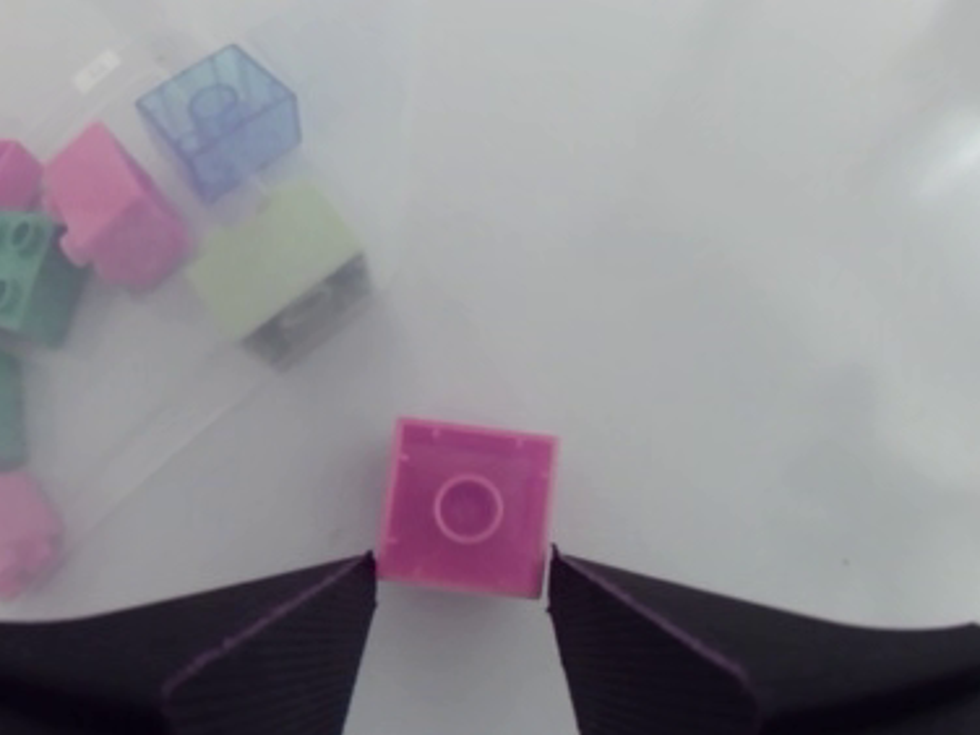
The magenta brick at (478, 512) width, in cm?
Roughly 3.1 centimetres.

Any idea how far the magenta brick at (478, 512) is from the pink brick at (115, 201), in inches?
4.1 inches or so.

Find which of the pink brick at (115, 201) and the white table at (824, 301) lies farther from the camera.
I think the white table.

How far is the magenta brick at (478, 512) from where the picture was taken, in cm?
Its depth is about 11.1 centimetres.

